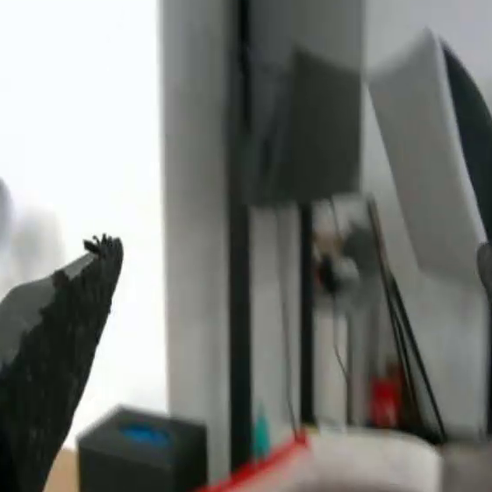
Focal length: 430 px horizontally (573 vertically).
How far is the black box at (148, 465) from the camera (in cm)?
74.3
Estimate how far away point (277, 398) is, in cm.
127.5
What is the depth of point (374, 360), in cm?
256.8
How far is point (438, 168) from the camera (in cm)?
148.1
